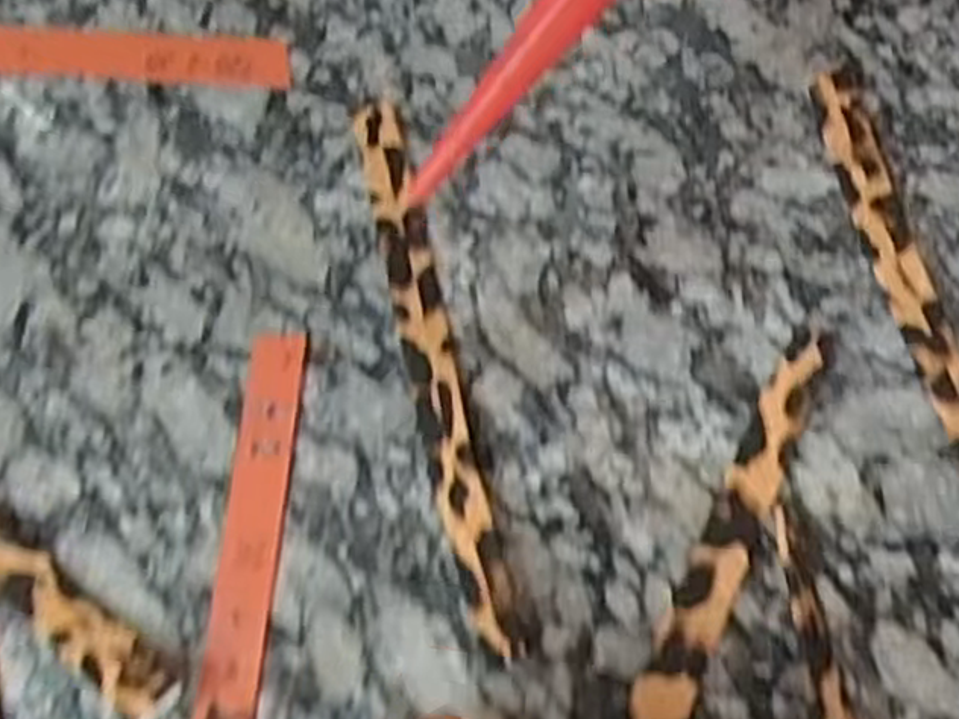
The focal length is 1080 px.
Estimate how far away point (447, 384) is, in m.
0.23
